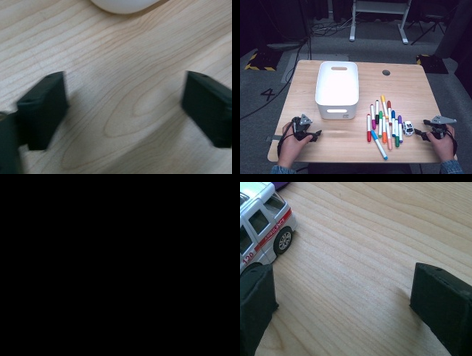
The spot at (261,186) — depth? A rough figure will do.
I'd say 89 millimeters.
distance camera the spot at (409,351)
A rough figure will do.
100 millimeters, roughly.
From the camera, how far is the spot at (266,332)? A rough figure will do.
Looks like 93 millimeters.
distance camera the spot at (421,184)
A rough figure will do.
159 millimeters.
